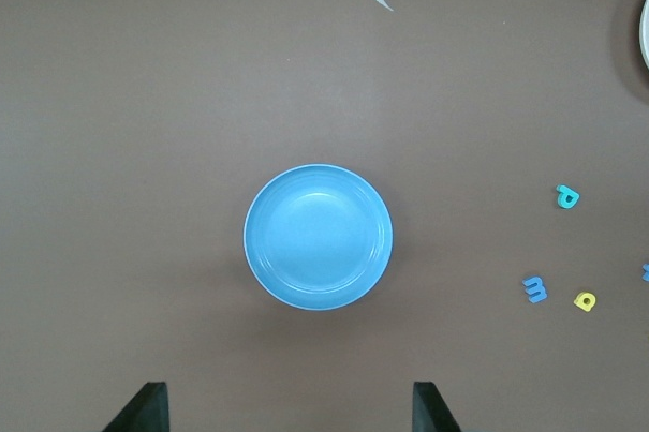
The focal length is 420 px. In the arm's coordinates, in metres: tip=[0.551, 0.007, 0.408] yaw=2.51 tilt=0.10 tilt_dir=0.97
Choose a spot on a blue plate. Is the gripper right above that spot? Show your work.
Blue plate: pixel (318, 235)
Going straight down, the gripper lands at: (309, 224)
Error right in the image ≈ 0.012 m
Error up in the image ≈ -0.015 m
Image right, in the arm's axes = (cos(yaw), sin(yaw)) = (cos(2.51), sin(2.51)) = (-0.807, 0.590)
Image up, in the arm's axes = (-sin(yaw), cos(yaw)) = (-0.590, -0.807)
Move = error right · image right + error up · image up = 0.012 · (-0.807, 0.590) + (-0.015) · (-0.590, -0.807) = (-0.001, 0.019) m
New position = tip + move = (0.551, 0.007) + (-0.001, 0.019) = (0.550, 0.026) m
Distance to move = √((-0.001)² + 0.019²) = 0.019 m
Lined up (within 0.02 m)? 0.019 < 0.02, so yes
